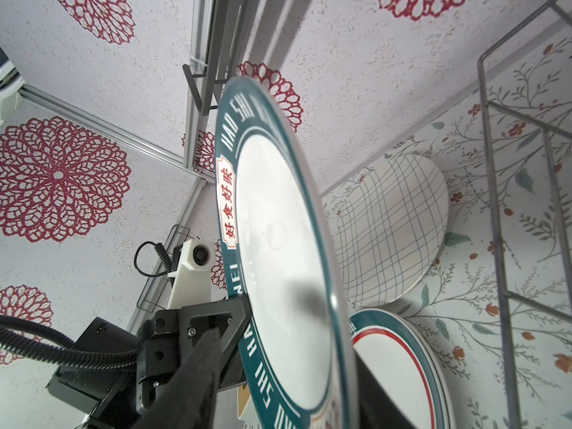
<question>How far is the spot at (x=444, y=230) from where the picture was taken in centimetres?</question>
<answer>32.0</answer>
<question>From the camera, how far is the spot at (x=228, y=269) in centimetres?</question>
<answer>19.8</answer>
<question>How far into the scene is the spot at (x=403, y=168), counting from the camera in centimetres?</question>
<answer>43.9</answer>
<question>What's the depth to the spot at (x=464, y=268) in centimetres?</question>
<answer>29.4</answer>
